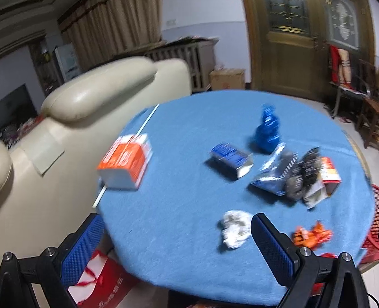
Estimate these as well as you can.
Input: In this picture, how far from the camera is the spot at (254, 284)?
Output: 19 centimeters
Input: In this picture, how far from the camera is the blue cloth at (191, 254)?
Output: 25 centimeters
Input: In this picture, how far from the camera is the crumpled white paper at (234, 228)?
Output: 25 centimeters
Input: In this picture, how far from the camera is the cream sofa at (35, 146)?
Output: 35 centimeters
